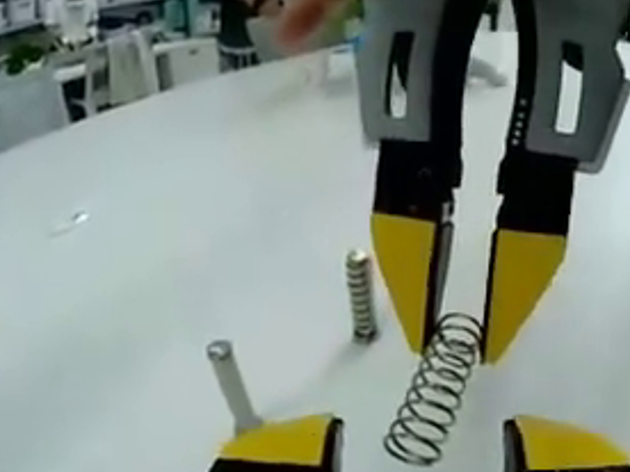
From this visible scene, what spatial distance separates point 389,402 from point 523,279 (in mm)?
136

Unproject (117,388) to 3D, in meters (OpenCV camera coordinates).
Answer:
(-0.126, 0.093, 0.272)

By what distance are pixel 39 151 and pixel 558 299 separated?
941 mm

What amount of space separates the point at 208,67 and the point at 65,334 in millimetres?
3048

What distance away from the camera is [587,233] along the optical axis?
34.6cm

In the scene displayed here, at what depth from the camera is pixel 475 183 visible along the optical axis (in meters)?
0.461

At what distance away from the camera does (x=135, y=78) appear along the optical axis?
270.6 cm

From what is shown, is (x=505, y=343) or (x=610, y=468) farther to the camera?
(x=505, y=343)

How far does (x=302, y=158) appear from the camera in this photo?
594mm

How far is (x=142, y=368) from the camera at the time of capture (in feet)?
0.942

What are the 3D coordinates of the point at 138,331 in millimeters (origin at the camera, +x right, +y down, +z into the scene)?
(-127, 67, 321)

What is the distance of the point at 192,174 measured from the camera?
1.959 ft

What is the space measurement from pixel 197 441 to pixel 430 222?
0.175 meters

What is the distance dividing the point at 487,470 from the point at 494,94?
74.0cm

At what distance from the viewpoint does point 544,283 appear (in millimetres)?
126

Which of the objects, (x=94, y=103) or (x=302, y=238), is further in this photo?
(x=94, y=103)

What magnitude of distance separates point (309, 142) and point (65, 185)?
363 mm

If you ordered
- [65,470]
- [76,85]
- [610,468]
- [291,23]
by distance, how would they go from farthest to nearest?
[76,85], [65,470], [291,23], [610,468]

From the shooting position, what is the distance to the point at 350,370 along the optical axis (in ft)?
0.867

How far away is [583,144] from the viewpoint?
116 millimetres

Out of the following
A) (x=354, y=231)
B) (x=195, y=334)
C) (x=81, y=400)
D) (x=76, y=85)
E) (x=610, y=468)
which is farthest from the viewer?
(x=76, y=85)

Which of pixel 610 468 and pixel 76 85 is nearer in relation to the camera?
pixel 610 468

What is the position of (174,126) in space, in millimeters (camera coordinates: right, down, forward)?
(-262, -190, 842)
